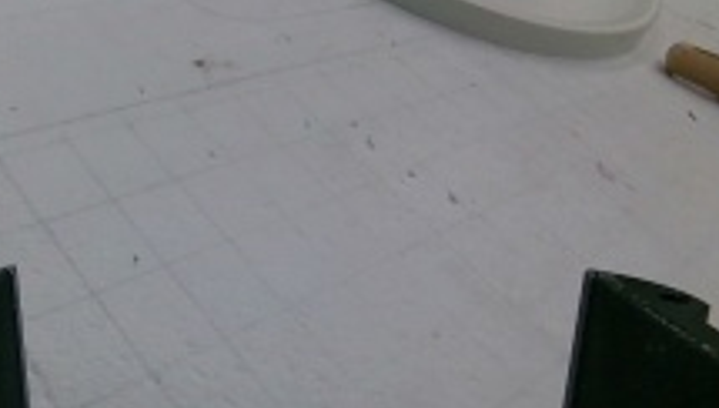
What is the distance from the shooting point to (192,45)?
247 millimetres

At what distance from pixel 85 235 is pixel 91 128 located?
42mm

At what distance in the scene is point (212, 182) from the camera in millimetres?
200

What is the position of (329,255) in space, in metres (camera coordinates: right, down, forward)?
(-0.009, 0.014, 0.197)

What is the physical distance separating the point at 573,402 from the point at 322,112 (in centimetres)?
15.4

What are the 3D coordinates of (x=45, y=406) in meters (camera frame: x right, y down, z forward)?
(-0.062, 0.040, 0.132)

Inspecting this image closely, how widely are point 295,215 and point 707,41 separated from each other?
0.313m

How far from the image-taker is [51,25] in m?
0.226

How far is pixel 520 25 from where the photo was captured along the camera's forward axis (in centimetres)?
32.8

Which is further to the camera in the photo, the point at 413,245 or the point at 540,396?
the point at 413,245

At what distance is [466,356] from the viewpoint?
0.189m

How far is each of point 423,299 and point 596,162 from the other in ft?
0.400

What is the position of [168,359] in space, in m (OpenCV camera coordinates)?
(-0.041, 0.034, 0.152)

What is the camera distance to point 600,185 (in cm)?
27.9

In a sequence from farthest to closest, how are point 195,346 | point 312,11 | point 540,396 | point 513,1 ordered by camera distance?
point 513,1, point 312,11, point 540,396, point 195,346

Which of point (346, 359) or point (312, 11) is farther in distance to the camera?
point (312, 11)

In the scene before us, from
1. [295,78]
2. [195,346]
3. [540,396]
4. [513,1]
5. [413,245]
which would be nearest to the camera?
[195,346]

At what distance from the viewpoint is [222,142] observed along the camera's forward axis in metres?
0.215

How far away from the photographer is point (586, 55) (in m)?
0.353

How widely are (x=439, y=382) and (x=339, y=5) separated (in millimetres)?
181

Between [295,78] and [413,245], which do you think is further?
[295,78]

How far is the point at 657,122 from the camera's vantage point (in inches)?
13.20

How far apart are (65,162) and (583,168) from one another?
186mm
